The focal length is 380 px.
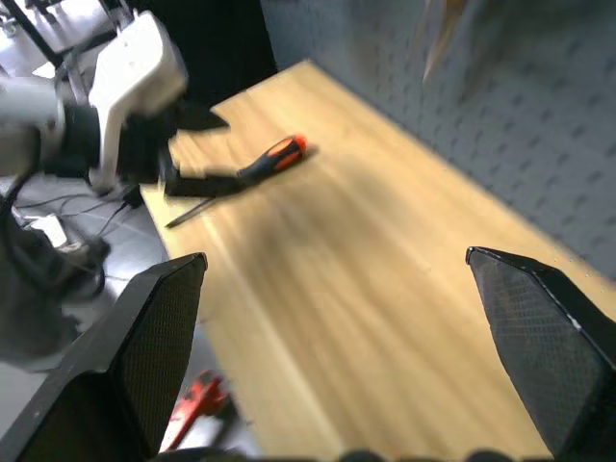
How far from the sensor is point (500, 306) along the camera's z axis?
9.0cm

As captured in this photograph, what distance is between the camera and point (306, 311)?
330 millimetres

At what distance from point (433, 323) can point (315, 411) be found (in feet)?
0.372

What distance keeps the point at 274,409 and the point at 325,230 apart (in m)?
0.166

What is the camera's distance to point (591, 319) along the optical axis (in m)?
0.066

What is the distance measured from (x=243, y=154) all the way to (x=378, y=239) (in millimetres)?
208

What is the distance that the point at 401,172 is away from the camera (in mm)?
390

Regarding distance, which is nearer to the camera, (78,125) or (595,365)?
(595,365)

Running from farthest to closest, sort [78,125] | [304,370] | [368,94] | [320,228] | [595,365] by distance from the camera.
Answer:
[368,94]
[320,228]
[304,370]
[78,125]
[595,365]

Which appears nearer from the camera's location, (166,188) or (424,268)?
(166,188)

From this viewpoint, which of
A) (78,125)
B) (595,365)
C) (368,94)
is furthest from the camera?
(368,94)

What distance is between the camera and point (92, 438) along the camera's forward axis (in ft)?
0.198

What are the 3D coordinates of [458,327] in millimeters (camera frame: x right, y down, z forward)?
(120, 75, 292)

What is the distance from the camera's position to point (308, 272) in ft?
1.149

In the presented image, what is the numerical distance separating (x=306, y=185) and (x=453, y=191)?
0.149 metres

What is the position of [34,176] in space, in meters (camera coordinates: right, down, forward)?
(-0.177, -0.036, 0.247)

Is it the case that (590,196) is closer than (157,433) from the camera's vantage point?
No

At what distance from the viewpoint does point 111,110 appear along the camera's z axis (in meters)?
0.230

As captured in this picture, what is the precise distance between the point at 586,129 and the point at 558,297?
22.8 centimetres

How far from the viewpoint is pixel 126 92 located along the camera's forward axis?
0.225 metres

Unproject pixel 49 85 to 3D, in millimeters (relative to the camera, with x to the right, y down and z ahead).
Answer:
(-160, -92, 237)

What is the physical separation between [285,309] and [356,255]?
0.264ft

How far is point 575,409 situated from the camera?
65 millimetres
